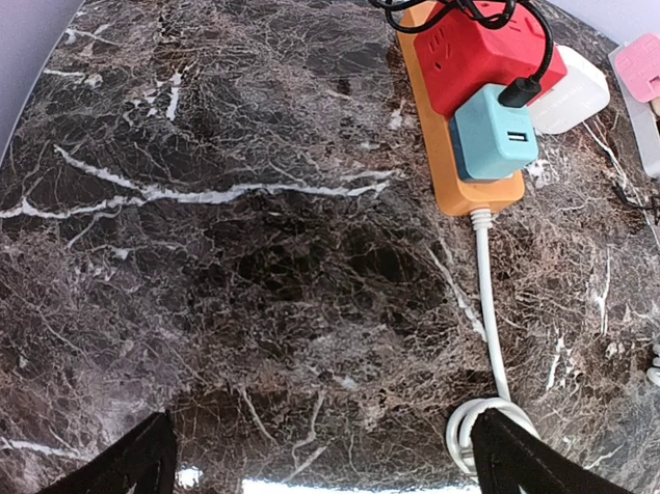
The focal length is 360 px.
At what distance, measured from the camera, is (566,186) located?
23.8 cm

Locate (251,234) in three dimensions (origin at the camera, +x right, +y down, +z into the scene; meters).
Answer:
(-0.044, -0.007, 0.198)

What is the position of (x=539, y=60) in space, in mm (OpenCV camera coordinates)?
(106, -93, 141)

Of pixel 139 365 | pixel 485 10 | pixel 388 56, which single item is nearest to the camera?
pixel 485 10

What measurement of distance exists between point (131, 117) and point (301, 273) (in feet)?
0.501

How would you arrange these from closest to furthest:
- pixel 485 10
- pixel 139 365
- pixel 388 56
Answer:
1. pixel 485 10
2. pixel 139 365
3. pixel 388 56

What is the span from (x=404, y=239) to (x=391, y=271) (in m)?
0.021

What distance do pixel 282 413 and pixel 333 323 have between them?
0.193 ft

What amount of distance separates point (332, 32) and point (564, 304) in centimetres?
26.2

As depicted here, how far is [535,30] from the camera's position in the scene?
144mm

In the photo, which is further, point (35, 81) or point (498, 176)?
point (35, 81)

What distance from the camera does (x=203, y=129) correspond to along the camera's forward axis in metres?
0.205

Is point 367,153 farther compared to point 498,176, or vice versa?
point 367,153

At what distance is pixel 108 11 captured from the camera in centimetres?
21.2

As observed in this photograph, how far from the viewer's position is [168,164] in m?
0.198

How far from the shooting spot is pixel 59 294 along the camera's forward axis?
0.174 metres

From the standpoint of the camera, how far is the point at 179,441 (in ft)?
0.559

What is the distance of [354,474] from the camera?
0.181 m

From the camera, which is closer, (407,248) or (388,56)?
(407,248)

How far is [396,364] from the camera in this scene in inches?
7.72

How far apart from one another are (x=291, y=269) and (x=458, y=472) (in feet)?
0.558

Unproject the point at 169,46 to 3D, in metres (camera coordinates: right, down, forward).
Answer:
(-0.115, -0.146, 0.213)

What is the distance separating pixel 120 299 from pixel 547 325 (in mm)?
277
